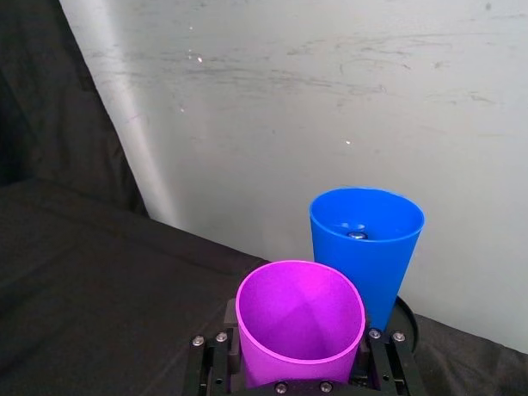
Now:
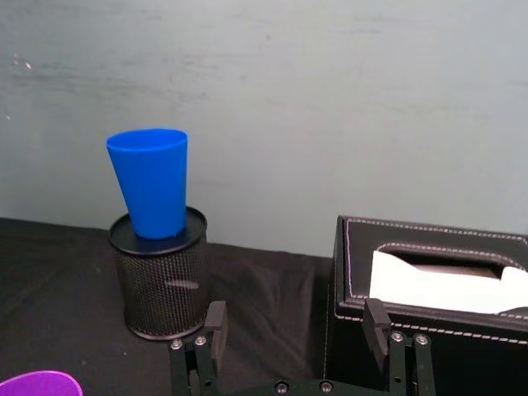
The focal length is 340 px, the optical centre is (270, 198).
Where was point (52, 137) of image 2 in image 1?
[216, 129]
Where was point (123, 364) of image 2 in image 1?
out of view
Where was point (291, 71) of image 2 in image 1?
[518, 54]
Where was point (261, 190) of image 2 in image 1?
[442, 207]
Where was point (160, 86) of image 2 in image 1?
[329, 78]
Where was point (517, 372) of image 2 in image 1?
out of view
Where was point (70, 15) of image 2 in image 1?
[240, 3]
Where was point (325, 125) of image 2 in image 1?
out of view
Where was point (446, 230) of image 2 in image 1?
out of view
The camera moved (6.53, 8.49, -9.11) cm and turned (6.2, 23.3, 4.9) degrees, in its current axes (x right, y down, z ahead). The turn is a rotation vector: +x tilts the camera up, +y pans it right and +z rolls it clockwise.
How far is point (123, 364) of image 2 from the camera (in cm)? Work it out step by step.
Match in image 1: out of view, so can't triangulate
Depth ≈ 28.4 cm
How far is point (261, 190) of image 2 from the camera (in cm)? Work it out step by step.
Match in image 1: (442, 207)
Lens distortion: small
With the camera's turn undone = (442, 207) rotated by (-6.2, -23.3, -4.9) degrees = (293, 234)
Shift in y = 234 − 190 = 44 px
Pixels from centre = 234 − 198 = 36 px
Depth = (focal length × move down − pixels from centre × move ahead) ÷ shift = (340 × 8.49 − 36 × (-9.11)) ÷ 44 = (2886.6 − (-327.96)) ÷ 44 = 3214.56 ÷ 44 = 73.1 cm
